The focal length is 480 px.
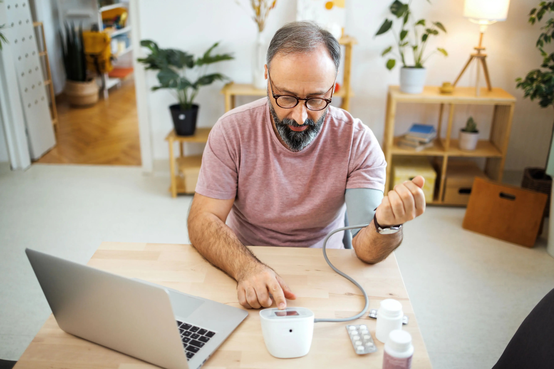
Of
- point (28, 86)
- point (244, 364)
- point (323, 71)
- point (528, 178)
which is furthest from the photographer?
point (28, 86)

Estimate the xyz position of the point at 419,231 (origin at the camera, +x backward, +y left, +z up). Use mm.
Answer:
(-2889, -855, -282)

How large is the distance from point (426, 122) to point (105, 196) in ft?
7.57

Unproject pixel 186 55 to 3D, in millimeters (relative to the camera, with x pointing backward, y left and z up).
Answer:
(-3184, 597, 854)

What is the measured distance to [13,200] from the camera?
3.18 meters

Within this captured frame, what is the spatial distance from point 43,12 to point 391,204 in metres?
5.09

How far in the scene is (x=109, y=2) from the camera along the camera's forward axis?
6270 mm

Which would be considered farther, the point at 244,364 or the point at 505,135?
the point at 505,135

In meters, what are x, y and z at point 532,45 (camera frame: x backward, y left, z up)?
(-3.19, -1.70, 0.93)

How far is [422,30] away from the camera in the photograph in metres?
3.19

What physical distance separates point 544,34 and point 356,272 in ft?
7.88

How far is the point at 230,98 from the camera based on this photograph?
3.30 m

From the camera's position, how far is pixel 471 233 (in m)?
2.87

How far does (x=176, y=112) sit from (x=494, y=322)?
7.23ft

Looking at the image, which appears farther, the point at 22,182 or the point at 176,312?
the point at 22,182

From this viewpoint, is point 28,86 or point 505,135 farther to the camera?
point 28,86

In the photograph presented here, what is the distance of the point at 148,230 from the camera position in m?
2.85

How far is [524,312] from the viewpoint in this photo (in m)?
2.15

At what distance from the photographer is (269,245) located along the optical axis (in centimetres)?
150

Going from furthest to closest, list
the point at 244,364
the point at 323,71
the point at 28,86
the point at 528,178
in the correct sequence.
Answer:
1. the point at 28,86
2. the point at 528,178
3. the point at 323,71
4. the point at 244,364

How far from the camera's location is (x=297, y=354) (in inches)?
35.2

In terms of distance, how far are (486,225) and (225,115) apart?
198 centimetres

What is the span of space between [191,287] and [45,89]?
377 cm
